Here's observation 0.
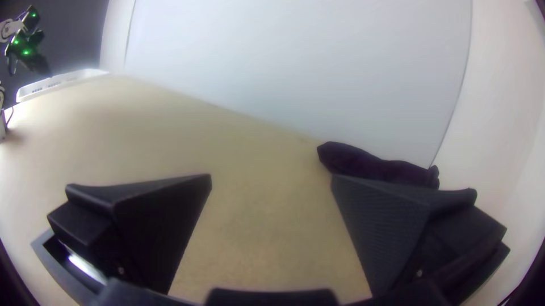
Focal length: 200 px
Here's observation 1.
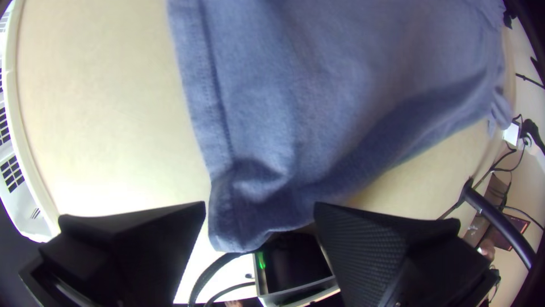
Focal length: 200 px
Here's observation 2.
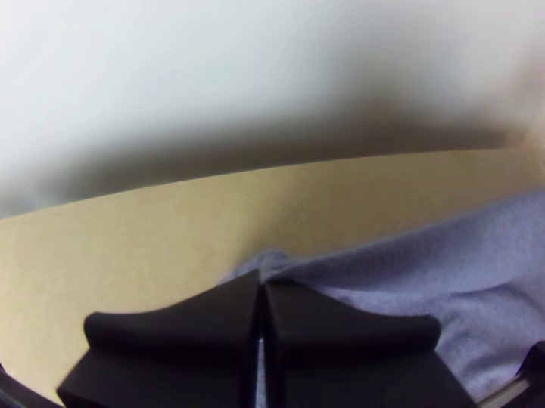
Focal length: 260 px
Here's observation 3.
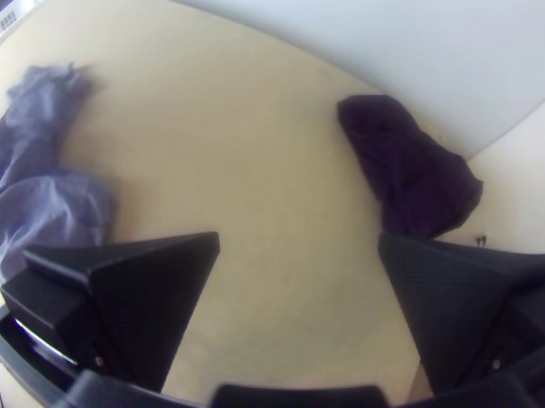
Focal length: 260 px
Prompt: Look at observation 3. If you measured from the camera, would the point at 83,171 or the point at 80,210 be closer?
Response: The point at 80,210.

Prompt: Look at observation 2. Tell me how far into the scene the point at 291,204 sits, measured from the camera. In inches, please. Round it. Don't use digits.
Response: Seven inches.

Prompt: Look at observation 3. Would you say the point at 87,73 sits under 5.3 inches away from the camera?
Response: No.

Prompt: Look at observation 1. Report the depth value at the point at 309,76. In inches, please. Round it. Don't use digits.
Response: Four inches.

